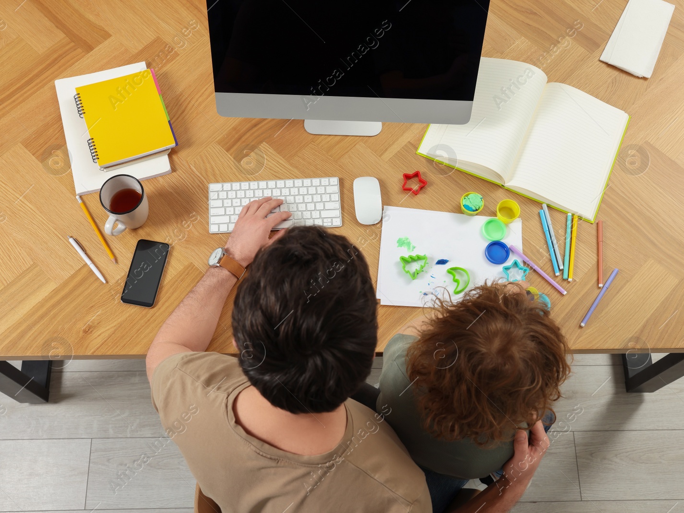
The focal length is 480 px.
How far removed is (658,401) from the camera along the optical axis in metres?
1.80

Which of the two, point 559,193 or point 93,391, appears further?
point 93,391

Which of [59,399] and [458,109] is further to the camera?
[59,399]

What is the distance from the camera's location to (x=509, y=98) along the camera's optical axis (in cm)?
123

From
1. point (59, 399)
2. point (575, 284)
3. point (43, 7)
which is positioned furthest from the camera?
point (59, 399)

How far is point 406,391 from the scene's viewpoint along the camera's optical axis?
1029mm

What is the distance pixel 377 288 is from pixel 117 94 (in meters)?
0.83

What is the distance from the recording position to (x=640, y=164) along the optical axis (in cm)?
122

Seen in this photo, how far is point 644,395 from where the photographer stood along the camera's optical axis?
180 cm

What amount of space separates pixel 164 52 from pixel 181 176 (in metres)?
0.38

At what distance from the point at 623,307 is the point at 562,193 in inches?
11.9

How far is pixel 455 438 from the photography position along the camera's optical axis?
0.94 metres

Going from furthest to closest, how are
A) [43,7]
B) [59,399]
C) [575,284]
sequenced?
1. [59,399]
2. [43,7]
3. [575,284]

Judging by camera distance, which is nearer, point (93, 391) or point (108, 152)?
point (108, 152)

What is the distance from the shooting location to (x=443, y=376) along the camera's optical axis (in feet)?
2.87

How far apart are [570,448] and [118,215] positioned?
1.68 m

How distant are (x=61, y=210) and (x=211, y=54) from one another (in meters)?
0.52

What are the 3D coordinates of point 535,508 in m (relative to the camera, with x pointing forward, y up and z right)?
(1.69, -0.89, 0.68)

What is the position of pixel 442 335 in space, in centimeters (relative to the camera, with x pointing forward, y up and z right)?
(89, -14, 18)

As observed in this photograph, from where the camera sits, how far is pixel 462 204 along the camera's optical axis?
1.16m

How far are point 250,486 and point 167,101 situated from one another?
3.17ft

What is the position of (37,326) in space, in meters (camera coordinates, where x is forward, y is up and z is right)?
(1.08, -0.15, -0.67)

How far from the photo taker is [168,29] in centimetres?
134
